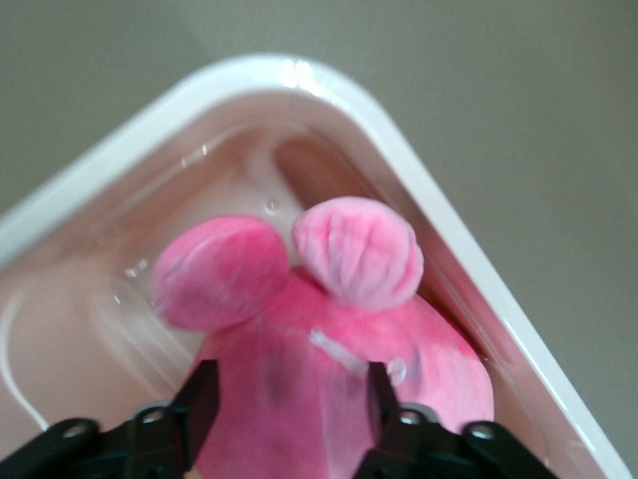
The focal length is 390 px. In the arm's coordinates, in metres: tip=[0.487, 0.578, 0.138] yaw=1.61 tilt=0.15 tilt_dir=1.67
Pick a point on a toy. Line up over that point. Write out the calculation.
Toy: pixel (329, 349)
Where the gripper would land: (296, 381)
Error right in the image ≈ 0.015 m
Error up in the image ≈ 0.011 m
Image right, in the arm's axes = (cos(yaw), sin(yaw)) = (cos(1.61), sin(1.61)) = (-0.039, 0.999)
Image up, in the arm's axes = (-sin(yaw), cos(yaw)) = (-0.999, -0.039)
Move = error right × image right + error up × image up = 0.015 × (-0.039, 0.999) + 0.011 × (-0.999, -0.039) = (-0.012, 0.015) m
Goal = tip + move = (0.487, 0.578) + (-0.012, 0.015) = (0.475, 0.593) m
Distance to move = √((-0.012)² + 0.015²) = 0.019 m
Lined up before the move (within 0.02 m)? 0.019 < 0.02, so yes
